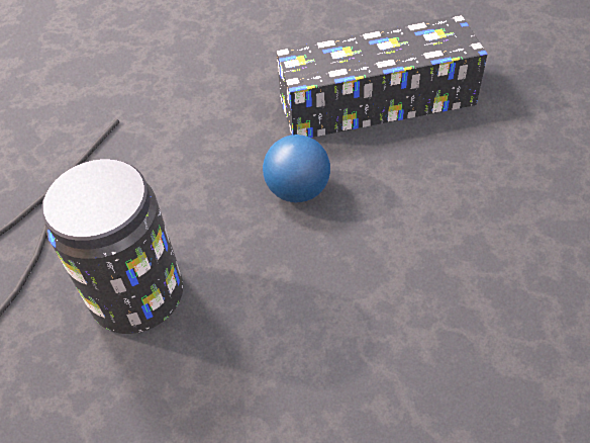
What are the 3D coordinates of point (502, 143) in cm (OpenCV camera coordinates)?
(21.7, -8.2, 69.8)

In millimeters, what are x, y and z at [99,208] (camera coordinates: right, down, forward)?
(-147, -10, 483)

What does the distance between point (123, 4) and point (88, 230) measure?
54.3 cm

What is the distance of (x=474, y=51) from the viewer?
68.6 cm

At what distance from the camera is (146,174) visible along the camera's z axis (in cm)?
69.7

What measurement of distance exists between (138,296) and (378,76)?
0.331 metres

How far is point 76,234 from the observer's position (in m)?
0.469

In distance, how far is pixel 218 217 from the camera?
0.654 meters

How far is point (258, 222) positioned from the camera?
0.648 m

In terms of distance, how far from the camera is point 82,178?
504mm

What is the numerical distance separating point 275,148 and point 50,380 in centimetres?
29.3

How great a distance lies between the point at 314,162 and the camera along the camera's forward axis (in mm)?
617

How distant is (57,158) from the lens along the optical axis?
0.720 metres

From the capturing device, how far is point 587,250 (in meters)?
0.609

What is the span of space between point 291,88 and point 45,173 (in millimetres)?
287

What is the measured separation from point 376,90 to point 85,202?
338mm

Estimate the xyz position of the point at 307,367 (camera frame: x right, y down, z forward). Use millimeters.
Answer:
(10, 122, 548)
